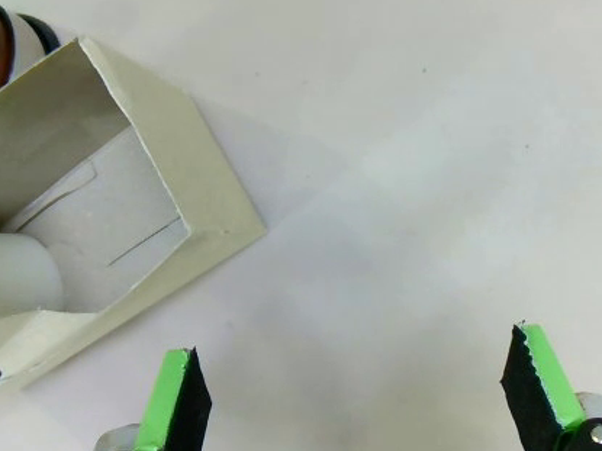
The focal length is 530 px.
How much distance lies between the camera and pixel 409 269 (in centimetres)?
23.4

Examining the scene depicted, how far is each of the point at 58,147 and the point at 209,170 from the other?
0.087 m

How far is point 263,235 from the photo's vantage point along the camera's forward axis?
0.247 m

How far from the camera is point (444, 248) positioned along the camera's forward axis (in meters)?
0.231

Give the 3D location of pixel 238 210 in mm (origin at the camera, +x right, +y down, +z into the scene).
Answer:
(-26, -6, 220)

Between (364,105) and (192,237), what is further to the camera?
(364,105)

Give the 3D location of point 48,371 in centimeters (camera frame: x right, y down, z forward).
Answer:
(-14.1, 8.1, 26.4)

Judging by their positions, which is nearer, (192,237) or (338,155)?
(192,237)

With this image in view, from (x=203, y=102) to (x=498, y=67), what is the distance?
0.476 feet

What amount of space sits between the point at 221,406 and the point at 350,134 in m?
0.146

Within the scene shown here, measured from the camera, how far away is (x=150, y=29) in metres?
0.265

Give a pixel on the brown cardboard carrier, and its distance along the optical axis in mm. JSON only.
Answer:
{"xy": [79, 205], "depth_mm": 268}

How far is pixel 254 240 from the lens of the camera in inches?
9.57

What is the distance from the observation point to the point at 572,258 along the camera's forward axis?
0.220 m

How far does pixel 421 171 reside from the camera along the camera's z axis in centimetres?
23.5

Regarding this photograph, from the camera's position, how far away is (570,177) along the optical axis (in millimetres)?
221

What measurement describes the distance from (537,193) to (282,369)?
0.145 meters
